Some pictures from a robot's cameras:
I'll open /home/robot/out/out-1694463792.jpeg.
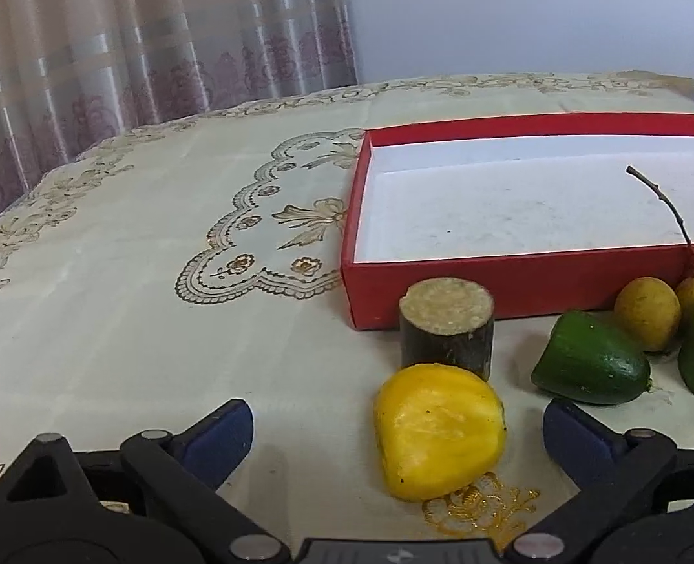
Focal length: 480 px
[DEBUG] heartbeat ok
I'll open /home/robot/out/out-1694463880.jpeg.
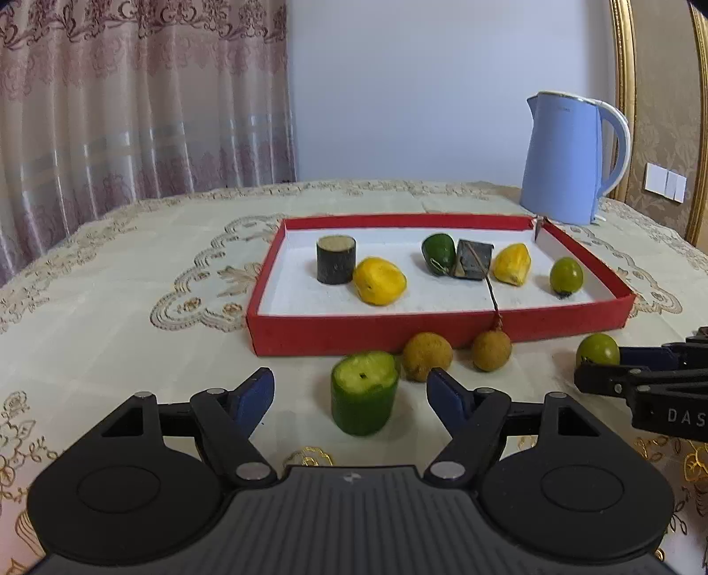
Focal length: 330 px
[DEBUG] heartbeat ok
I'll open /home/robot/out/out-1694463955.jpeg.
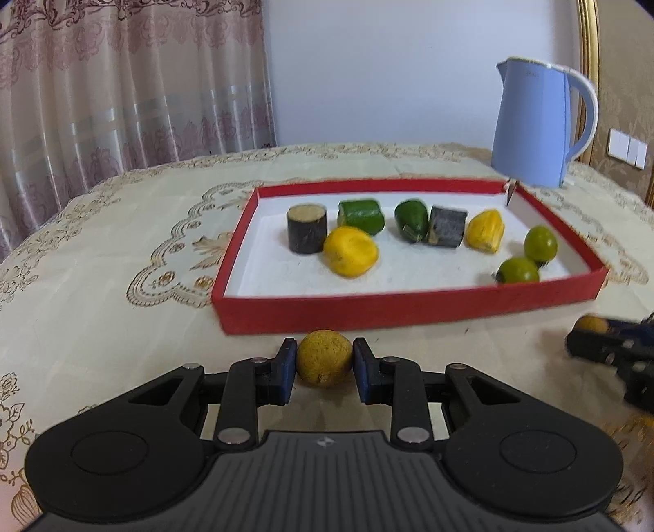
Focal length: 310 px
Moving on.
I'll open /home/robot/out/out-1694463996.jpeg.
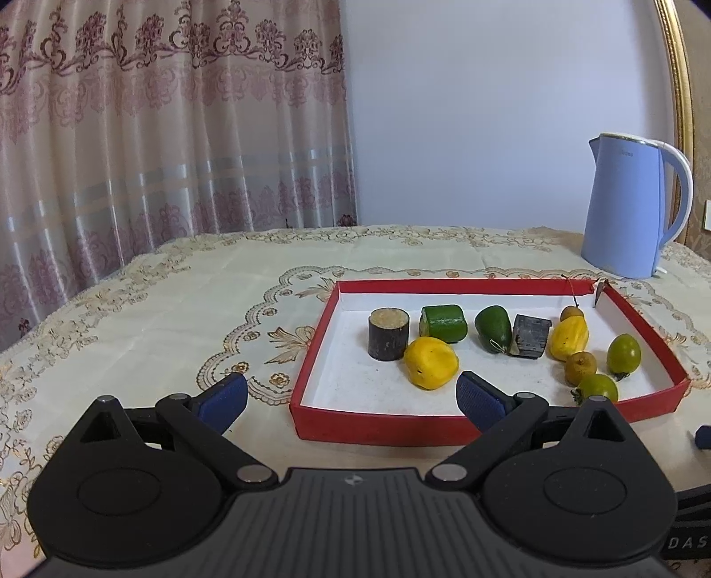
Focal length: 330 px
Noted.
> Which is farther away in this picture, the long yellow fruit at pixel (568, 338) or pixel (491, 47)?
Pixel (491, 47)
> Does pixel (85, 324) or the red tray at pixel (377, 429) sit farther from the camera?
Pixel (85, 324)
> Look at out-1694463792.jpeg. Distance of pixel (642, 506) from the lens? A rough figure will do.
About 0.07 metres
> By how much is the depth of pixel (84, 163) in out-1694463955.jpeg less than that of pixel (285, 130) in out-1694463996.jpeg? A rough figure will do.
0.46 metres
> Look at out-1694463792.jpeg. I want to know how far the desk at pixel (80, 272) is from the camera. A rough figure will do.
About 0.32 metres
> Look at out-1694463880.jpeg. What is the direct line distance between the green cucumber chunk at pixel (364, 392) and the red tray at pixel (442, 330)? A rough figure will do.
About 0.09 metres
